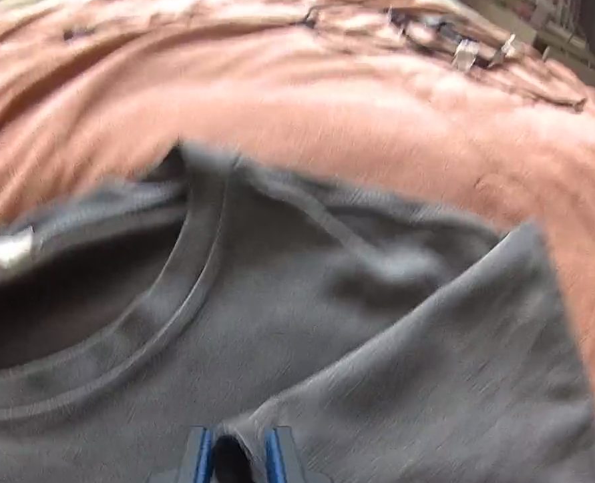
Question: If I'm looking through this camera, how far away is the point at column 497, row 348? Report lengths in centimetres.
Answer: 15.9 cm

Question: If I'm looking through this camera, how far away is the grey T-shirt seen at column 73, row 376? Report lengths in centimetres.
Answer: 12.3 cm

Question: If I'm looking through this camera, how far away is the orange blanket seen at column 366, row 89? Report lengths in centimetres.
Answer: 27.2 cm

Question: If I'm looking through this camera, how far away is the point at column 383, row 256? Report lengths in centimetres.
Answer: 17.8 cm

Question: If I'm looking through this camera, how far away is the point at column 326, row 221? Report lengths in centimetres.
Answer: 17.9 cm

Question: If I'm looking through this camera, how far away is the point at column 569, row 300? Report lengths in centimetres.
Answer: 19.2 cm

Question: What's the camera depth reading for the point at column 525, row 264? Report lengths in centimetres.
Answer: 18.7 cm

Question: Quick one: depth of the point at column 463, row 269? Report lengths in centimetres.
Answer: 18.3 cm

